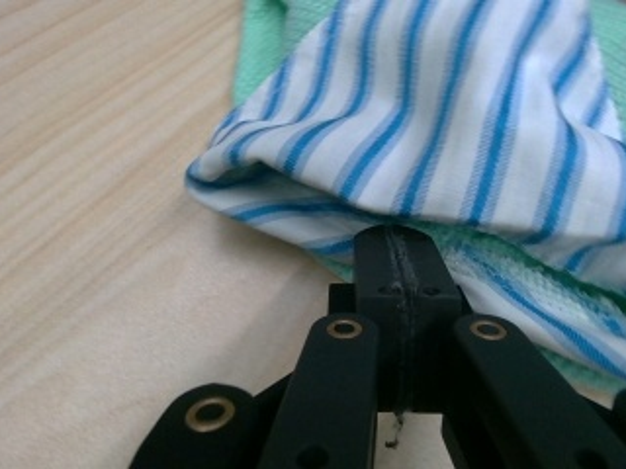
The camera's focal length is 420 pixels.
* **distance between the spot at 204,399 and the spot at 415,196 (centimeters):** 5
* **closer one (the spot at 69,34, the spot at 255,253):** spot at 255,253
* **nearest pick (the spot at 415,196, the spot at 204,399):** spot at 204,399
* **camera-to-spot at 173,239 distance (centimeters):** 12
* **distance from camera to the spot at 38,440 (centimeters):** 11
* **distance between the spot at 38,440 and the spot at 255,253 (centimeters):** 7
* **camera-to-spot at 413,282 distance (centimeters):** 8
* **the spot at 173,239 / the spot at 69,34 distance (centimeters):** 9
